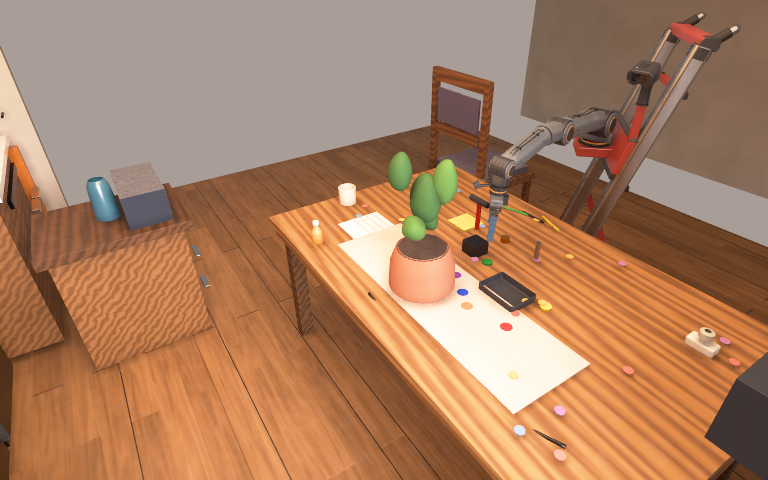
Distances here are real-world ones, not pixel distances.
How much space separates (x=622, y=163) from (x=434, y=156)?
1.51 meters

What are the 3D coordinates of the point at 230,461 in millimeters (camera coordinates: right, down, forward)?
(-664, 959, 2044)

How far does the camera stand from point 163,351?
260.7cm

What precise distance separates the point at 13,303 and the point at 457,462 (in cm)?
235.3

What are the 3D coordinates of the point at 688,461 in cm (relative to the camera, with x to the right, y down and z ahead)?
(78.6, 57.2, 122.0)

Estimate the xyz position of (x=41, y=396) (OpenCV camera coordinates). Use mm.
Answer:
(-1712, 782, 2361)

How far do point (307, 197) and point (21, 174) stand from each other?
1995 millimetres

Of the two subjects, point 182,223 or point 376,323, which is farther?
point 182,223

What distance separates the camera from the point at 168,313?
8.429 feet

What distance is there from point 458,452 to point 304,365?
905mm

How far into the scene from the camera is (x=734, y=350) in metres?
1.54

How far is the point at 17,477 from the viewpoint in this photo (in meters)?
2.00

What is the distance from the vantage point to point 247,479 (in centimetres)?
197.4

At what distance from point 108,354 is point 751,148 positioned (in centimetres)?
494.5

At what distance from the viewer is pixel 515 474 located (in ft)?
3.93

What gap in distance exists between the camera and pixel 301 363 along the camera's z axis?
2.51 m

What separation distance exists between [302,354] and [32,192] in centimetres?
206.7

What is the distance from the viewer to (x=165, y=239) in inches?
93.54

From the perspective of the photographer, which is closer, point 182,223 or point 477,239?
point 477,239

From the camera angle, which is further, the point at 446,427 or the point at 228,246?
the point at 228,246

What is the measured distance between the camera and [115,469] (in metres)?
2.02

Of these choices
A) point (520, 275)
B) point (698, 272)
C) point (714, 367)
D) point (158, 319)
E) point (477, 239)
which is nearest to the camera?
point (714, 367)

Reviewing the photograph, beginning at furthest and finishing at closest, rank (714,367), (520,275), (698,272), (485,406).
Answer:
(698,272) → (520,275) → (714,367) → (485,406)
